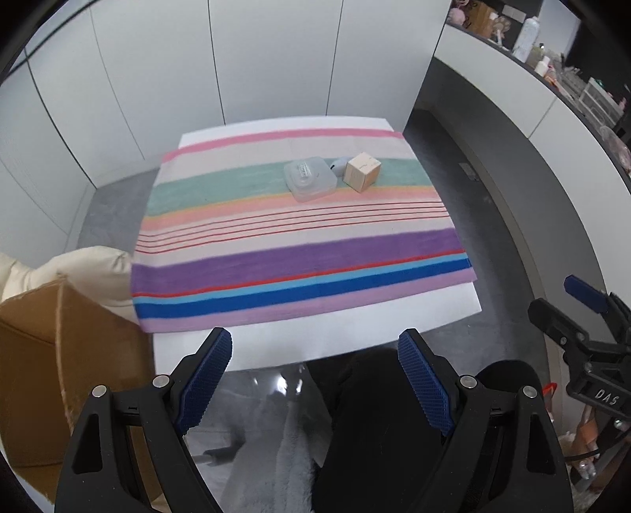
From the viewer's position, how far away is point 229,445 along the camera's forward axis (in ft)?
1.96

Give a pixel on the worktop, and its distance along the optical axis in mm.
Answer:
(454, 311), 355 mm

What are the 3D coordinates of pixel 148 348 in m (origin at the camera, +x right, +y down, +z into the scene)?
(-0.261, 0.128, 0.301)

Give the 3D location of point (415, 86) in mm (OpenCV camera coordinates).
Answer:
(482, -853, 833)

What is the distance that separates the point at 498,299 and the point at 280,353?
3.500 ft

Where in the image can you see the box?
(58, 355)

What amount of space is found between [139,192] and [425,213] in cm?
124.2

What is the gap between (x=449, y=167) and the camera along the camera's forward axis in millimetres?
1194

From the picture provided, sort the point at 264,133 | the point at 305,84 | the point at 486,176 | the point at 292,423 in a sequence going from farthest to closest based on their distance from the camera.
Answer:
1. the point at 486,176
2. the point at 305,84
3. the point at 292,423
4. the point at 264,133

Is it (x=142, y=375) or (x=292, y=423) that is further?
(x=292, y=423)

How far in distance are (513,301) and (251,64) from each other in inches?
61.63

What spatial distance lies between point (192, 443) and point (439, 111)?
241.0 centimetres

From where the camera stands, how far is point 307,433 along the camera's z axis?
0.64 m

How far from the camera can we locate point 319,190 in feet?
1.32

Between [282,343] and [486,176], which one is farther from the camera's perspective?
[486,176]

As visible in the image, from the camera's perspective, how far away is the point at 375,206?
1.394 ft

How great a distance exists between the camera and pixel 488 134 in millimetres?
1036

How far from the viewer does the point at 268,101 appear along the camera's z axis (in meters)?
0.86

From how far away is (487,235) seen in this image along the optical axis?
1.02 m
